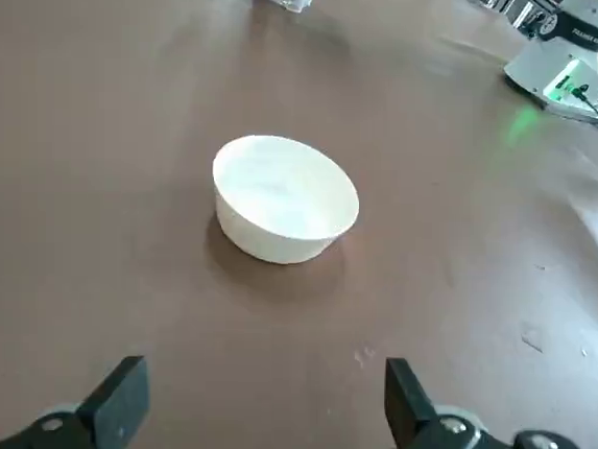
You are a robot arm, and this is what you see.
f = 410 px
gripper translation to the white bowl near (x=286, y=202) - right: 0.2 cm / up: 5.0 cm / forward: 21.0 cm
